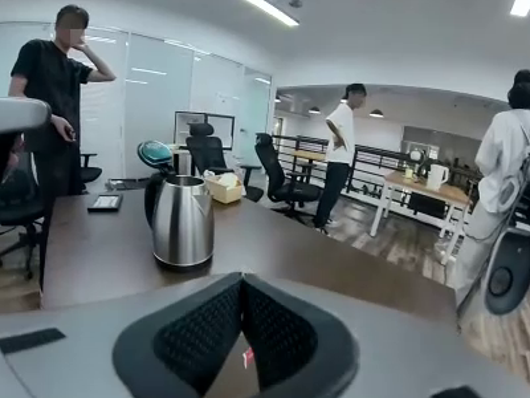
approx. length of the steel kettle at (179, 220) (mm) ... 222
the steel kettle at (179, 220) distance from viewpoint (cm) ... 42.0
